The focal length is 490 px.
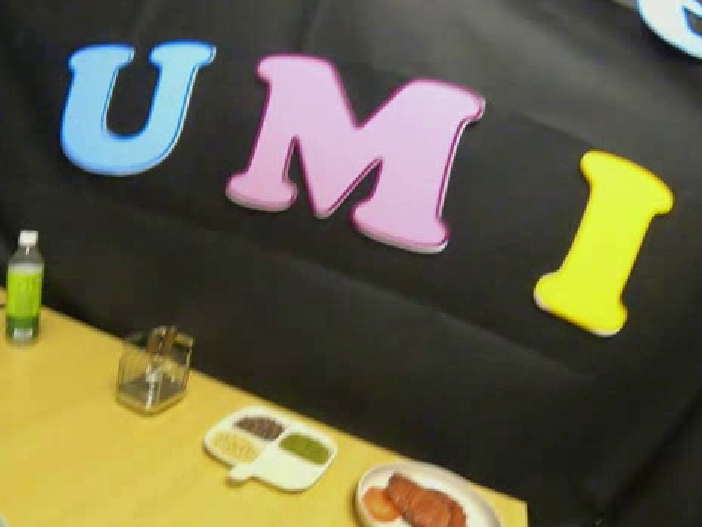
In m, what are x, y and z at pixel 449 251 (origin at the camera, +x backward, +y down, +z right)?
(-0.726, -0.025, 0.145)

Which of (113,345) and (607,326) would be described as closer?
(607,326)

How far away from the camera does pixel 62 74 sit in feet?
2.736

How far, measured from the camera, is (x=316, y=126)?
29.37 inches

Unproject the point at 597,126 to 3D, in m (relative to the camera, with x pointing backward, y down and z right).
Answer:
(-0.670, -0.265, 0.384)

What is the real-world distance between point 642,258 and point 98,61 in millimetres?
1014

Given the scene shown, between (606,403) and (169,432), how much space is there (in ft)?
2.167

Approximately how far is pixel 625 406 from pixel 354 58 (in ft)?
2.442

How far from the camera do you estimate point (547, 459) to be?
715 millimetres

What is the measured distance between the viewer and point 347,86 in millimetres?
732

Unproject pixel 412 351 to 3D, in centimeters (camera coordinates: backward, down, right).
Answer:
(-74.3, 14.8, 9.7)

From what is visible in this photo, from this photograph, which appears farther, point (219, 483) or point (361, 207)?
point (361, 207)

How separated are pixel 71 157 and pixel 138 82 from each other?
21.6 cm

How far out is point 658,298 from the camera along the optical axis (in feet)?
2.199

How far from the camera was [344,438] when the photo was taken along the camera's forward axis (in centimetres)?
65.9

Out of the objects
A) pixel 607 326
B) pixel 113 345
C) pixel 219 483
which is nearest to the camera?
pixel 219 483

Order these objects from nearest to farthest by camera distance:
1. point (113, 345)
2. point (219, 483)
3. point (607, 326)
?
point (219, 483) < point (607, 326) < point (113, 345)

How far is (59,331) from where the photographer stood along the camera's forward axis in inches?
30.34

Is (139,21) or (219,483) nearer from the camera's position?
(219,483)

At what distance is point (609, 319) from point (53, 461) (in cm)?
78.5

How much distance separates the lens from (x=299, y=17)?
0.737 m

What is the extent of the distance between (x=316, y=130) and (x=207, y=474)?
1.906ft

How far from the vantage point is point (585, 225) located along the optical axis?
0.687 m
